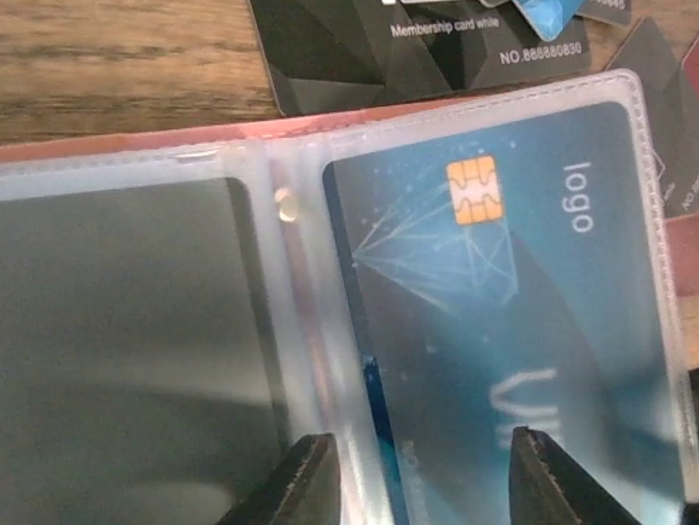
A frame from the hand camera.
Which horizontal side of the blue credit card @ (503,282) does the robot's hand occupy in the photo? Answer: Left.
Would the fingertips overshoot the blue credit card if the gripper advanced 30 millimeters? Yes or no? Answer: Yes.
